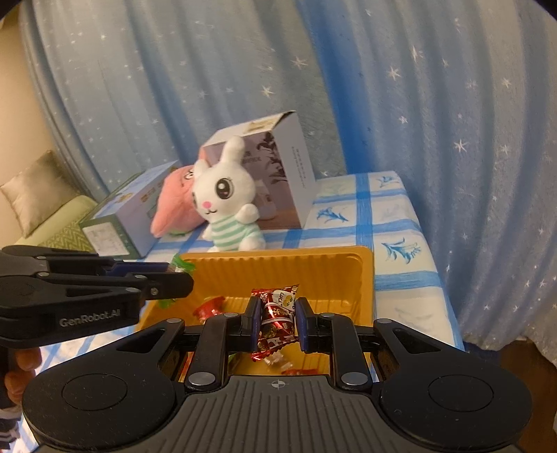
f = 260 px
Q: Estimate the camera's range to pixel (310, 180).
A. 498 mm
B. 271 mm
C. 915 mm
A: A. 498 mm
Q: Compute the norm of the vector from pixel (310, 180) to pixel (301, 260).
A. 247 mm
B. 113 mm
C. 540 mm
A: A. 247 mm
Q: If I'm looking through this camera, how far away is pixel (301, 260)?
A. 28 mm
B. 136 mm
C. 298 mm
D. 62 mm
A: C. 298 mm
Q: Does pixel (437, 88) sit beyond the 190 mm mark from the camera?
A. Yes
B. No
A: A. Yes
